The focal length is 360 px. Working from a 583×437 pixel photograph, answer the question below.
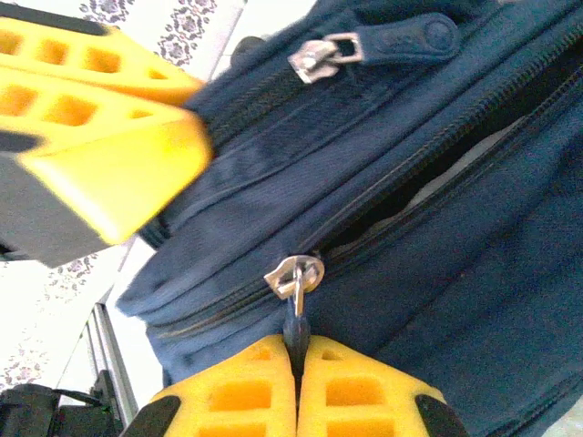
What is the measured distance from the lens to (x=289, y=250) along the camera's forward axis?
0.305 ft

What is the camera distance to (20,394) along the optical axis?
420mm

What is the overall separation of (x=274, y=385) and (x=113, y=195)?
58mm

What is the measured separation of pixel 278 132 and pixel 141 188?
0.038m

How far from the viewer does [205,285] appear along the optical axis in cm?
10.0

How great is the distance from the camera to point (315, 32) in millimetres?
93

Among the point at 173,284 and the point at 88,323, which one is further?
the point at 88,323

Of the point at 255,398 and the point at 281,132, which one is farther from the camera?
the point at 281,132

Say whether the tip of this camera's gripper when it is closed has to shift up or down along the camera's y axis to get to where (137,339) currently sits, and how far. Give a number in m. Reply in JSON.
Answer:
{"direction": "down", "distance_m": 0.140}

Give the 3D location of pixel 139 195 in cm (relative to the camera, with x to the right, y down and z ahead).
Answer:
(-3.8, -0.7, 9.0)

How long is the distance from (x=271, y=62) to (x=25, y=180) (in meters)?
0.063

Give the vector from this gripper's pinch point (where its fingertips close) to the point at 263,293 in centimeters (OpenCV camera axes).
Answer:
(-0.8, -1.6, 0.5)

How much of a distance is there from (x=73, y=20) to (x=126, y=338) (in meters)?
0.566

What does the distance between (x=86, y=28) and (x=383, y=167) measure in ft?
0.294

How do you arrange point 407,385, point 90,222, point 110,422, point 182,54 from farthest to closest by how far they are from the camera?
point 182,54 → point 110,422 → point 90,222 → point 407,385

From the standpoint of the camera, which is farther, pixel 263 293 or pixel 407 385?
pixel 263 293

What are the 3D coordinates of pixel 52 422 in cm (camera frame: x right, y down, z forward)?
(-29.7, 24.9, 44.1)

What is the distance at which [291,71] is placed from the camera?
9.2 cm

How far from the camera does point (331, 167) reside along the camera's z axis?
3.61 inches

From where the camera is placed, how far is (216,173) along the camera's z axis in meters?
0.097

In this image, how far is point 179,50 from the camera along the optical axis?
71.8cm

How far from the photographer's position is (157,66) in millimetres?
95

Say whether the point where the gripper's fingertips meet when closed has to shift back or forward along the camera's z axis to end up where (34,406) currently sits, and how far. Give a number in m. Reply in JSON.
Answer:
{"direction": "forward", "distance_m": 0.332}

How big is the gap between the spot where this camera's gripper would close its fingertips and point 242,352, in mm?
19

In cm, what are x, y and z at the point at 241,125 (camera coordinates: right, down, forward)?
(-1.3, -2.5, 9.4)

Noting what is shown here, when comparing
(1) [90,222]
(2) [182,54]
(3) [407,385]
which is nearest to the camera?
(3) [407,385]

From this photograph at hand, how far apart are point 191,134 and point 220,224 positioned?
2.5 centimetres
